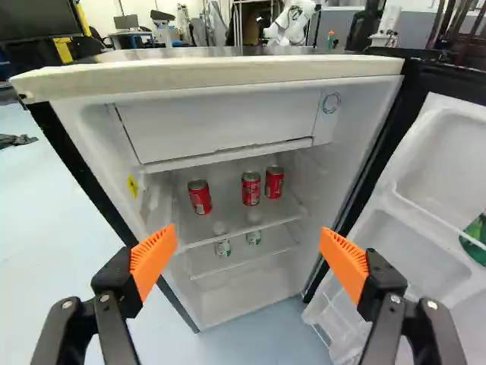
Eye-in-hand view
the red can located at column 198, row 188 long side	10.6 cm.
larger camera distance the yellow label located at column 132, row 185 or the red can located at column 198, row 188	The red can.
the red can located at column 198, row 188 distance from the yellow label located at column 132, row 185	22.6 cm.
